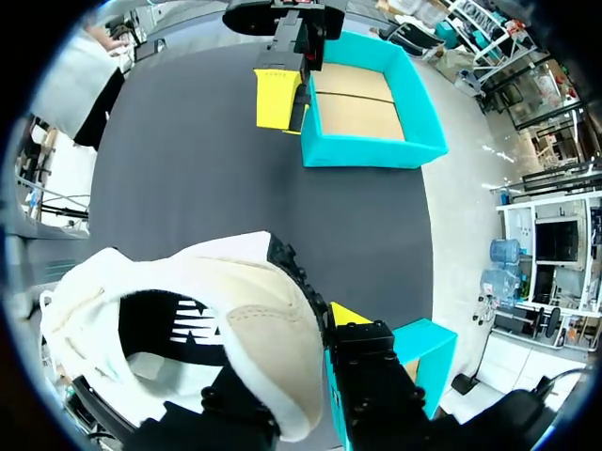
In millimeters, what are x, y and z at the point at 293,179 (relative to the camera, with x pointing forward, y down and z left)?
(406, -109, 45)

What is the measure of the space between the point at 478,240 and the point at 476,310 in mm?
813

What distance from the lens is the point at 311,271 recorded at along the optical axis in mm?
407

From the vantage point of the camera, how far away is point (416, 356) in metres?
0.304

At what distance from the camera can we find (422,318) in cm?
46.3

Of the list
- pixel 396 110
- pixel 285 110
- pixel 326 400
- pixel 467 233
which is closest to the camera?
pixel 285 110

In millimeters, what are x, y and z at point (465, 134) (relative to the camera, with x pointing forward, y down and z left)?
(1599, -1129, -1760)

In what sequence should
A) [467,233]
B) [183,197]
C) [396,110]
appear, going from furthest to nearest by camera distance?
[467,233], [396,110], [183,197]

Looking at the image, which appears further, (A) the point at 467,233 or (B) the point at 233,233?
(A) the point at 467,233

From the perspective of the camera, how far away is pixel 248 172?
38.8 cm

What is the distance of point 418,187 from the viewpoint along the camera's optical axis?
0.470 metres

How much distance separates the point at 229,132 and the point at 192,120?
116 millimetres

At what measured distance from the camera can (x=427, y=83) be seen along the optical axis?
151.2cm

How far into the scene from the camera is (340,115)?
429mm

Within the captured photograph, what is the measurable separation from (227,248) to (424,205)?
0.510m

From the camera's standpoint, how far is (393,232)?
1.471 feet

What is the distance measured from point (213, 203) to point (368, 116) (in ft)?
1.419

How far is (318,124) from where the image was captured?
0.277 m

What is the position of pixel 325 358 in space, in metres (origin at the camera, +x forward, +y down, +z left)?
(0.403, 0.304, -0.028)

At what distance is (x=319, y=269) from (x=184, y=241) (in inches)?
11.69

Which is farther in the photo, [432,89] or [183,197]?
[432,89]

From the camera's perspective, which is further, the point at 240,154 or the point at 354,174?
the point at 354,174

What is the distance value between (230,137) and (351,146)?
268 millimetres
